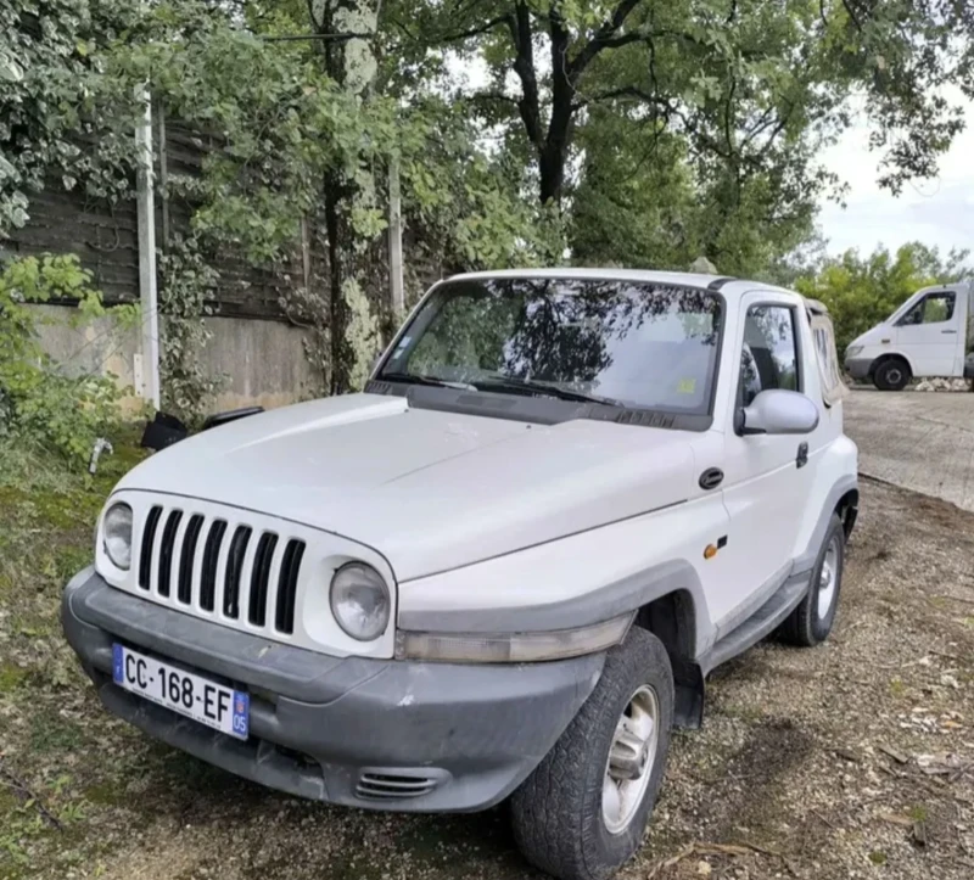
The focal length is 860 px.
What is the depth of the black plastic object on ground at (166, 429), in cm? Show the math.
Endpoints: (143, 432), (187, 432)
Real size ≈ 22.7 cm
Apparent size = 187 − 143 = 44 px
Distance = focal length × real size ÷ apparent size = 860 × 22.7 ÷ 44 = 443.7 cm
